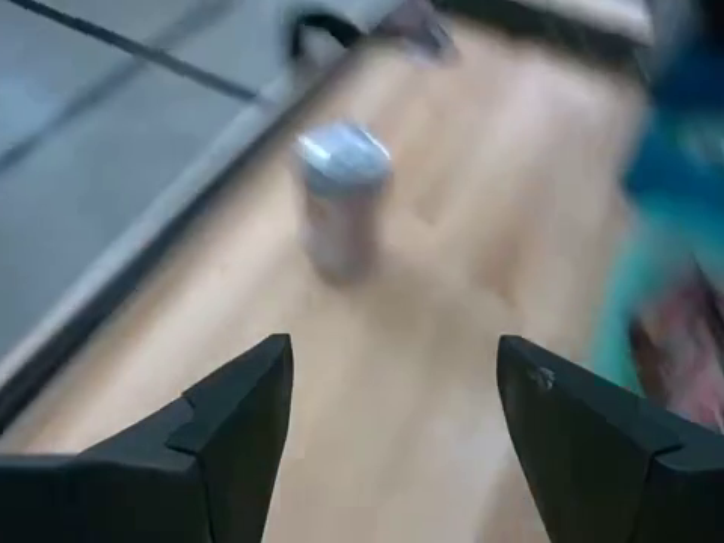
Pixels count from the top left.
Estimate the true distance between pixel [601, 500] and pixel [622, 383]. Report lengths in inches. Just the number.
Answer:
14.0
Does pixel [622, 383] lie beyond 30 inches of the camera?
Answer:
Nope
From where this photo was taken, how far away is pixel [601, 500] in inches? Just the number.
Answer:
2.8
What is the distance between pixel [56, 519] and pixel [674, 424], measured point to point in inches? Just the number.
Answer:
2.9
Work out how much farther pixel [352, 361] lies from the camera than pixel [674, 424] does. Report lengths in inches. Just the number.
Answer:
12.5
